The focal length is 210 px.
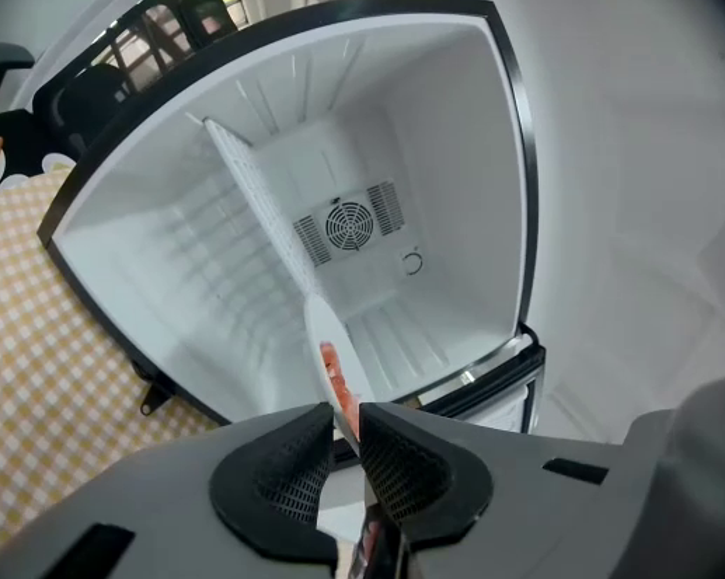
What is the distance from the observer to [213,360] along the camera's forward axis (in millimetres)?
238

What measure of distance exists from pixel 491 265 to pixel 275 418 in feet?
0.960

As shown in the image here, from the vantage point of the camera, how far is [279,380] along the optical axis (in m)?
0.352

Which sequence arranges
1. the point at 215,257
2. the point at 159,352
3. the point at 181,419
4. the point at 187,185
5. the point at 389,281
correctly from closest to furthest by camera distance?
the point at 159,352
the point at 181,419
the point at 187,185
the point at 215,257
the point at 389,281

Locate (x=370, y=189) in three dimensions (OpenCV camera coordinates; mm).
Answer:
(16, -166, 337)

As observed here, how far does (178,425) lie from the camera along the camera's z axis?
0.180m

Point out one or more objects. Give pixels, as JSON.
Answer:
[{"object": "plate", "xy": [320, 330]}]

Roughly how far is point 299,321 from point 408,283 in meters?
0.240

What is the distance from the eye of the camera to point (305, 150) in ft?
0.920

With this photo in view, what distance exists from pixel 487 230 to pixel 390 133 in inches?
8.38

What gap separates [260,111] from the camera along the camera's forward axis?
151 mm

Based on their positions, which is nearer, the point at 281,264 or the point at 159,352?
the point at 159,352

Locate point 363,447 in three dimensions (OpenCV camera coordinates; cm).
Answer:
(0.2, 8.5, 9.7)

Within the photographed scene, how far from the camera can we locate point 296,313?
0.408 metres

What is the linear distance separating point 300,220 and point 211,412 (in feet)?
1.028

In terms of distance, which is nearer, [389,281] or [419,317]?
[419,317]

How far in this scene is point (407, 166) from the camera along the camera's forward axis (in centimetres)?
32.9

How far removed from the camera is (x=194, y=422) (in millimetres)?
205
